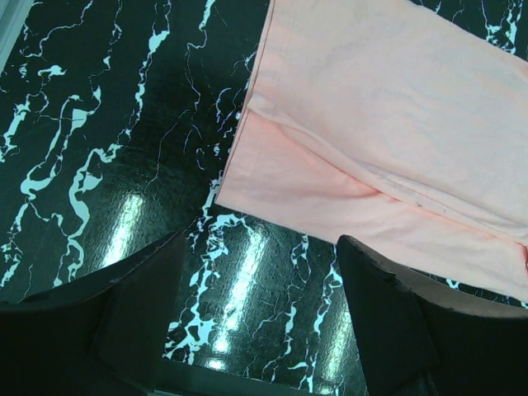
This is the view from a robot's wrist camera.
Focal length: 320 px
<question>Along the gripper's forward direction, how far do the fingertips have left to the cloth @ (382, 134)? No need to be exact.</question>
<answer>~228mm.</answer>
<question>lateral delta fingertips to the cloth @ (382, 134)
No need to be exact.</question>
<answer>Right 140mm.</answer>
